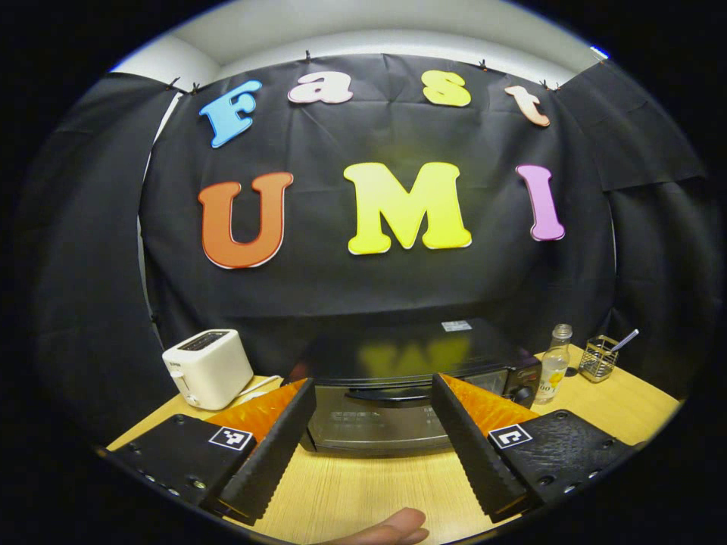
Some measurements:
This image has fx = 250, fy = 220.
Question: How much farther into the scene does the point at (x=171, y=322) lie than the point at (x=472, y=324)? Tell me briefly.
Answer: 19.8 cm farther.

Question: Is the point at (x=424, y=252) at less than 30 cm from the camera?
Answer: No

Question: i need the depth for the point at (x=395, y=245)
Tell me briefly.
Answer: It's about 56.6 cm away.

Question: Let me know the depth of the point at (x=192, y=370). Tell me briefly.
Answer: Around 32.4 cm.

Question: Tell me the distance from the viewpoint to the point at (x=388, y=395). Tell me briefly.
Answer: It's 20.3 cm away.

Question: I'd like the distance from the camera to the point at (x=484, y=441). Tell me briefly.
Answer: Around 6.0 cm.

Question: What is the Euclidean distance between the point at (x=395, y=245) and the point at (x=484, y=441)? Tell me briefly.
Answer: Looks like 52.7 cm.

